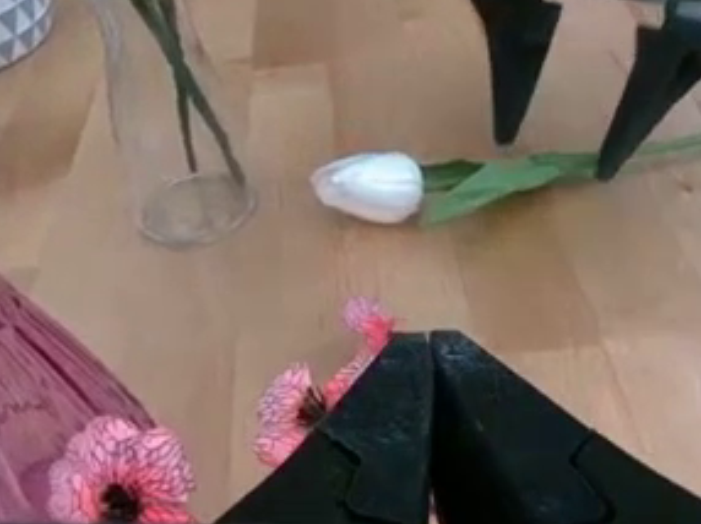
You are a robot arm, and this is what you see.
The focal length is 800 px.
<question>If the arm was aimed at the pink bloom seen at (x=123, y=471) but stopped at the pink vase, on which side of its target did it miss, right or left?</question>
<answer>Left</answer>
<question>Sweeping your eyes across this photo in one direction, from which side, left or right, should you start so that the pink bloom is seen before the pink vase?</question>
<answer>Right</answer>
